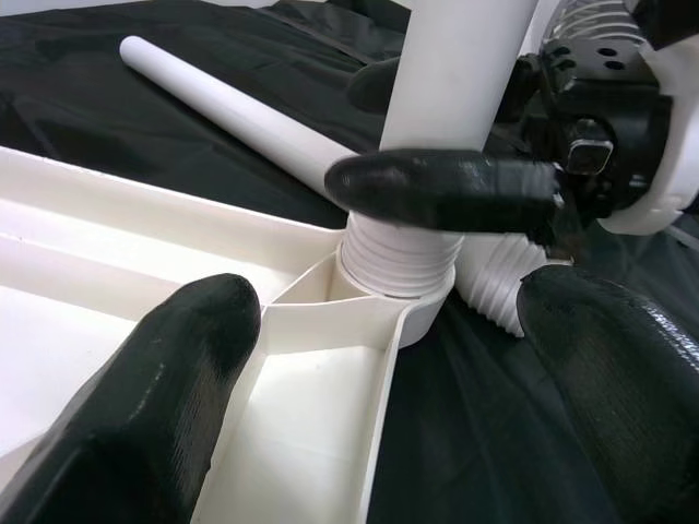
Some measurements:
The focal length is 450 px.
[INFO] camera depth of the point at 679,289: 0.268 m.
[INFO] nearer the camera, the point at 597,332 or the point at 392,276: The point at 597,332.
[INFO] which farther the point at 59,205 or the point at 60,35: The point at 60,35.
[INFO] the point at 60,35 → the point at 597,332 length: 0.420 m.
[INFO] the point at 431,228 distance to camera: 0.133 m.
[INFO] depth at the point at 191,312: 0.077 m.
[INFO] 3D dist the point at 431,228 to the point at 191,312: 0.078 m.
